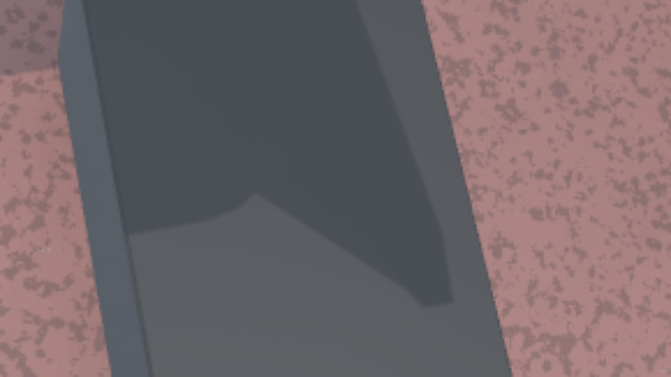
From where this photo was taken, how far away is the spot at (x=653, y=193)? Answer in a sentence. From where the picture was taken, the spot at (x=653, y=193) is about 31cm away.
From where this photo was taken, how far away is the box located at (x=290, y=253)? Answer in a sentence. From where the picture was taken, the box located at (x=290, y=253) is about 21cm away.
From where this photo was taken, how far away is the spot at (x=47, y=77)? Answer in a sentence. From where the picture was taken, the spot at (x=47, y=77) is about 27cm away.
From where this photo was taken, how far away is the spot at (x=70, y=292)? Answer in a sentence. From where the picture was taken, the spot at (x=70, y=292) is about 26cm away.
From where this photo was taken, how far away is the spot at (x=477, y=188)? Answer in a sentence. From where the picture was taken, the spot at (x=477, y=188) is about 30cm away.
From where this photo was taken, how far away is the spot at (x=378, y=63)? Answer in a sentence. From where the picture was taken, the spot at (x=378, y=63) is about 22cm away.
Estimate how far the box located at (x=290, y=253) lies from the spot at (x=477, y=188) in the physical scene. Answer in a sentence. The actual distance between the spot at (x=477, y=188) and the box located at (x=290, y=253) is close to 10cm.
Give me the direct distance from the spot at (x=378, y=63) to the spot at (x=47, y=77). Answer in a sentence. The segment joining the spot at (x=378, y=63) and the spot at (x=47, y=77) has a length of 10cm.
